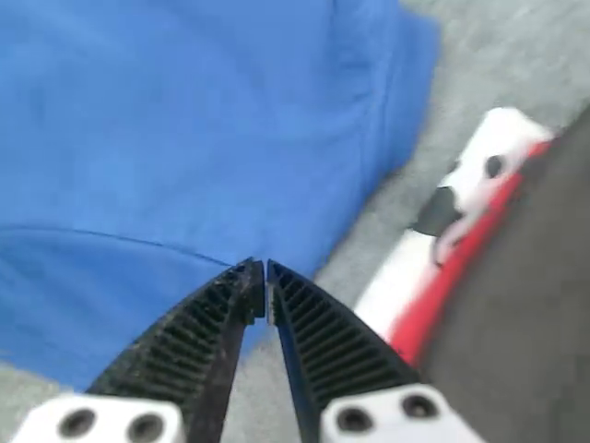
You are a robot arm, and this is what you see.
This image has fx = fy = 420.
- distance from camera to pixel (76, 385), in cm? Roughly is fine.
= 21
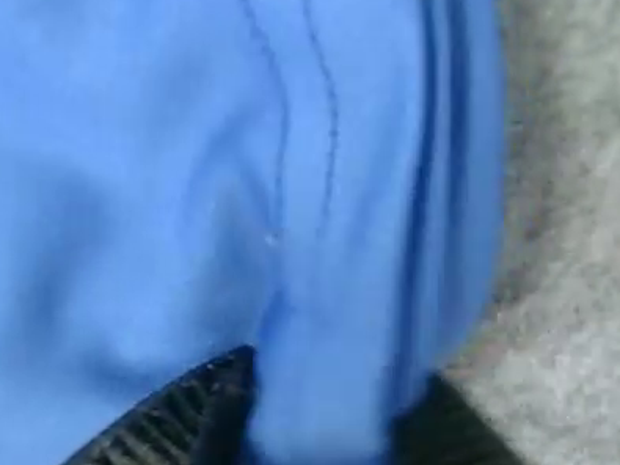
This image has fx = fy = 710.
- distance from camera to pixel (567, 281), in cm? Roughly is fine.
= 11
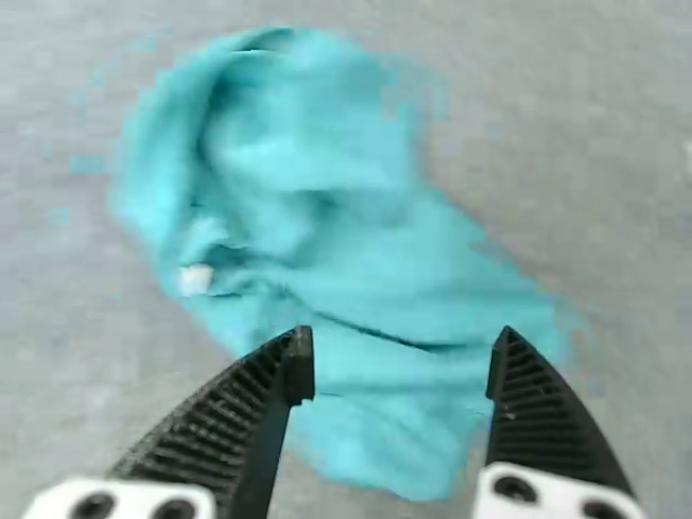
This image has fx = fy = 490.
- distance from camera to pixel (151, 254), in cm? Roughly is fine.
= 28
